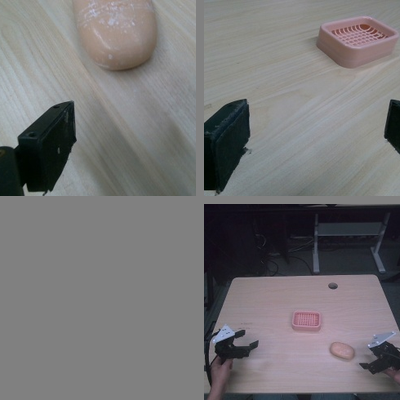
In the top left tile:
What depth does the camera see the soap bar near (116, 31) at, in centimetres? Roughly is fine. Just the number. 11
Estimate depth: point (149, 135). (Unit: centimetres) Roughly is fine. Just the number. 12
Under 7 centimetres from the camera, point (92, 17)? no
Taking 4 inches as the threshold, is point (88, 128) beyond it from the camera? yes
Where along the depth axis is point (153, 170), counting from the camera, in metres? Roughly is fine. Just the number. 0.12
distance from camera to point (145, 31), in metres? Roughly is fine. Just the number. 0.12
